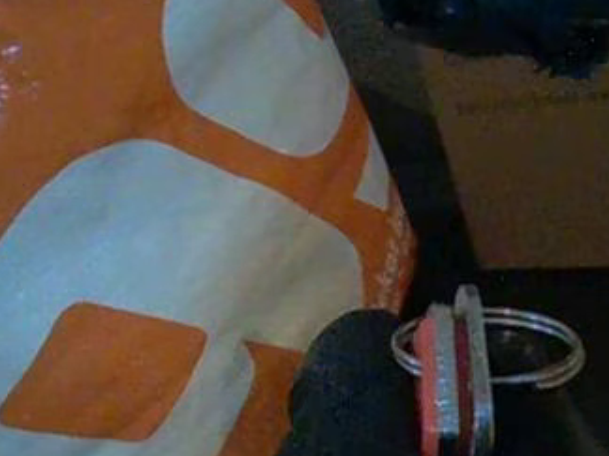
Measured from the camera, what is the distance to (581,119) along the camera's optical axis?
42.3 centimetres

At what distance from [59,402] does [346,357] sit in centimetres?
23.0

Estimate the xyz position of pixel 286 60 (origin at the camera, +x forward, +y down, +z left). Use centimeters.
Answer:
(36.7, -7.8, 0.8)

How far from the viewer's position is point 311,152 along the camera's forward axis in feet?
1.249

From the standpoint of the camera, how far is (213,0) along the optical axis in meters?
0.326

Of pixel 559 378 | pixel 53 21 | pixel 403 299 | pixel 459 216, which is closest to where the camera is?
pixel 559 378

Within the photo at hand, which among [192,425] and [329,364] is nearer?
[329,364]

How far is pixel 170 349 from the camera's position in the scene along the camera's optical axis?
0.305 metres

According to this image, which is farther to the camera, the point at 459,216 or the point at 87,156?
the point at 459,216

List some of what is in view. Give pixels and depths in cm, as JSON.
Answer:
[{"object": "keys", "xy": [452, 398], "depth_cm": 6.6}]

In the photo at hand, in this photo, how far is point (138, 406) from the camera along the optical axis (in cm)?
29.7

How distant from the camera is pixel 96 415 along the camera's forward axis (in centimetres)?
28.9

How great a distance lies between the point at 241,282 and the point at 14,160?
110mm

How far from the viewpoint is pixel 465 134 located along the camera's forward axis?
18.21 inches

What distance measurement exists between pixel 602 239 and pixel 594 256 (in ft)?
0.049

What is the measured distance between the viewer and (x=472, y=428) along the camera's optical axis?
64mm

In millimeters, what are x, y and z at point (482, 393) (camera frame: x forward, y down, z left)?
(66, 15, -16)

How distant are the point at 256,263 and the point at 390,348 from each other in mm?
266
